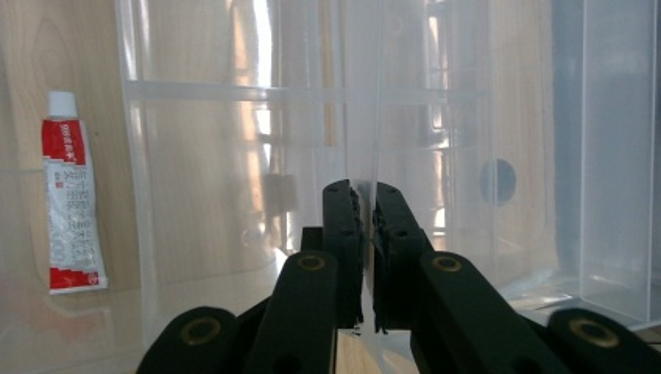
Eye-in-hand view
camera to the spot at pixel <192, 145> distance pls
Answer in cm. Round it.
26 centimetres
how far between the spot at pixel <113, 323> and the red-and-white tube located at <70, 203>
Answer in cm. Round it.
9 centimetres
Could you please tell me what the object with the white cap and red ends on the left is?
A squeeze tube
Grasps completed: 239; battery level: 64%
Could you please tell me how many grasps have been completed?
239 grasps
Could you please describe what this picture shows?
A black two-fingered gripper is closed around a clear plastic wall or divider over a light wood-grain surface, with a capped tube lying to the left.
Depth estimate for the red-and-white tube located at <70, 203>, please. Answer in cm. Round it.
22 centimetres
Please tell me the depth of the spot at pixel <100, 145> as seen from the camera. Answer in cm. Round it.
24 centimetres
